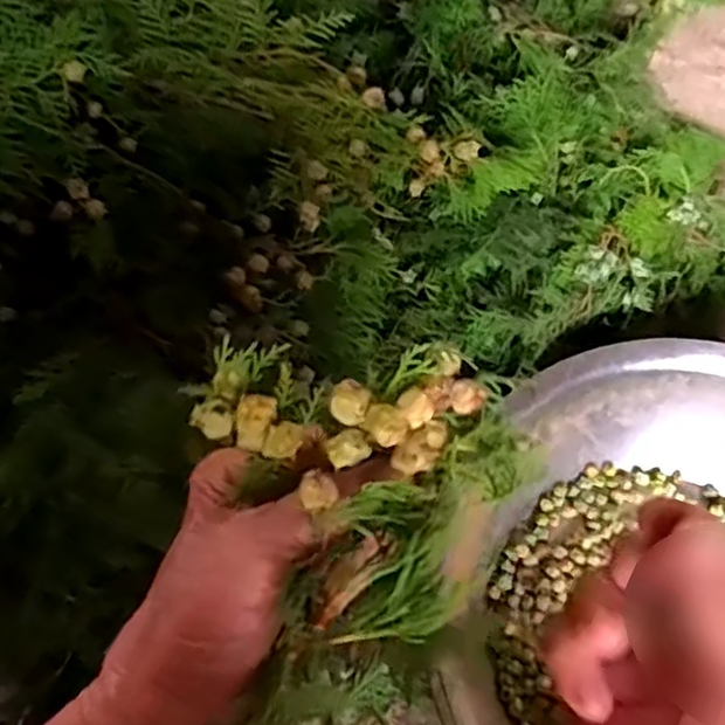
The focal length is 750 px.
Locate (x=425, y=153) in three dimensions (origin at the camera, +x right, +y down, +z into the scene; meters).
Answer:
(0.042, -0.141, 0.510)

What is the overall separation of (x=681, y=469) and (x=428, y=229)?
363mm

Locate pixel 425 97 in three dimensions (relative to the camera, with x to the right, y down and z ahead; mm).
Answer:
(57, -241, 686)

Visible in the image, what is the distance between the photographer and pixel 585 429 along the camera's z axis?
0.74m

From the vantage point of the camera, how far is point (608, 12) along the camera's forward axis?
2.467ft

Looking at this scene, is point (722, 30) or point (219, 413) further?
point (722, 30)

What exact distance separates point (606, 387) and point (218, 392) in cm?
52.3

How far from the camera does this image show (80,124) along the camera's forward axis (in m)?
0.50

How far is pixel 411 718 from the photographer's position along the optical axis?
2.248ft

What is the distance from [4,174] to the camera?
0.47m

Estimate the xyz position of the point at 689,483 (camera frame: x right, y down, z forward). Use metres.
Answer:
(0.331, 0.123, 0.764)

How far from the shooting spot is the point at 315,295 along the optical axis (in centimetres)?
55.5

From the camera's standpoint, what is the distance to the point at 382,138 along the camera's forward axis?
0.49 metres

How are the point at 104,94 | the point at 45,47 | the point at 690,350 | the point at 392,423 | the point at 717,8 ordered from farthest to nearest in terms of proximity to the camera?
the point at 717,8 > the point at 690,350 > the point at 104,94 > the point at 45,47 > the point at 392,423

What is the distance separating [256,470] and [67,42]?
338 mm

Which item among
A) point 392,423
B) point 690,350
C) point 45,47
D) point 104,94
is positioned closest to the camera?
point 392,423

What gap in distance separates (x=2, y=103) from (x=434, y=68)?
0.38 metres

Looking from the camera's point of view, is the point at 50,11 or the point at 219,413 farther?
the point at 50,11

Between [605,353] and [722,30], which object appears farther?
[722,30]

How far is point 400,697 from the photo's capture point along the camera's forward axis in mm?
693

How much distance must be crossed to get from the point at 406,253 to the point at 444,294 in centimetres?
5.1

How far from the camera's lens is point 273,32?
1.676ft

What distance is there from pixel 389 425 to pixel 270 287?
1.080 feet
